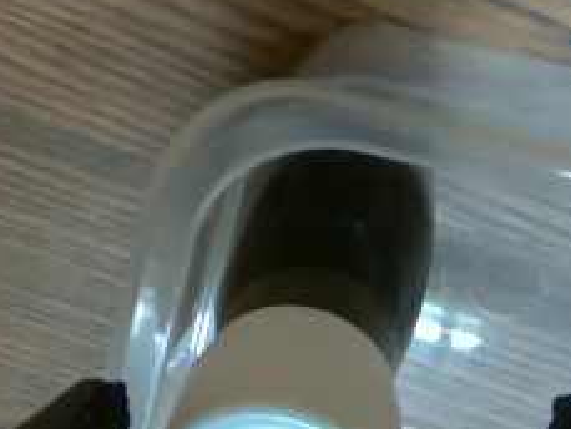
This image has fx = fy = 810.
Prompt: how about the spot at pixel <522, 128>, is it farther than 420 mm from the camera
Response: no

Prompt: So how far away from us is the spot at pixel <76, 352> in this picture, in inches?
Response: 9.4 in

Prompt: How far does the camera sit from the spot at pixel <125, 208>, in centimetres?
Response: 21.7 cm

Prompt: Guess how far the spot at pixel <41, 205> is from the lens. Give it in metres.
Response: 0.220 m

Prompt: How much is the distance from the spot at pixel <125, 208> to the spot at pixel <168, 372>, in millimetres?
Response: 52 mm

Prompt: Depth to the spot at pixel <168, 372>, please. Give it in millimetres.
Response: 237 mm

